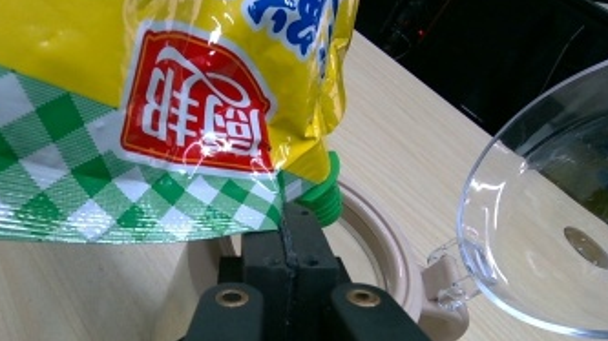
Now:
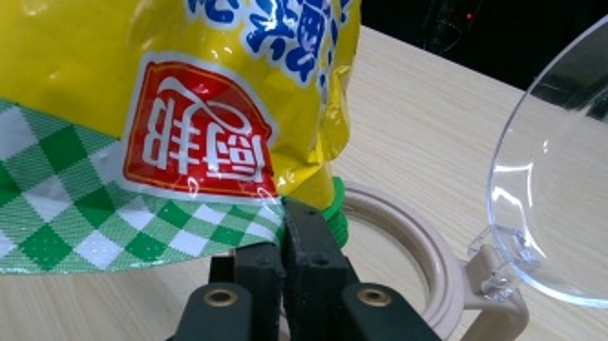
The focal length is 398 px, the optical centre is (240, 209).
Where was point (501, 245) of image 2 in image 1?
[466, 258]
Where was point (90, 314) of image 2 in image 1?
[7, 262]
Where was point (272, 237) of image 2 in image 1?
[262, 220]
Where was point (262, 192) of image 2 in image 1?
[258, 166]
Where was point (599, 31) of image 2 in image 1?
[596, 73]
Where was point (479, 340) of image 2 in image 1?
hidden
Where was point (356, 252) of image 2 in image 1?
hidden
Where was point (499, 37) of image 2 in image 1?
[440, 58]
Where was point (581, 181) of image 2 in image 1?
[542, 210]
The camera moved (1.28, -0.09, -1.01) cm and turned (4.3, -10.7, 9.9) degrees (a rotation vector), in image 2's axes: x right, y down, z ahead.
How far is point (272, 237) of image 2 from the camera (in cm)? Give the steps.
In image 1: (262, 220)
Lens distortion: small
With the camera's turn undone = (262, 220) rotated by (-4.3, 10.7, -9.9) degrees = (342, 240)
Disparity in x = 342 - 272 = 70 px
Pixels from centre = 342 - 240 = 102 px
Depth = (focal length × move right - pixels from centre × move ahead) / disparity = (398 × 1.28 - 102 × (-1.01)) / 70 = (509.44 - (-103.02)) / 70 = 612.46 / 70 = 8.7 cm
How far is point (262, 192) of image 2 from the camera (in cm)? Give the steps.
In image 1: (258, 166)
Lens distortion: small
With the camera's turn undone = (258, 166) rotated by (-4.3, 10.7, -9.9) degrees = (328, 186)
Disparity in x = 328 - 262 = 66 px
Pixels from centre = 328 - 240 = 88 px
Depth = (focal length × move right - pixels from centre × move ahead) / disparity = (398 × 1.28 - 88 × (-1.01)) / 66 = (509.44 - (-88.88)) / 66 = 598.32 / 66 = 9.1 cm
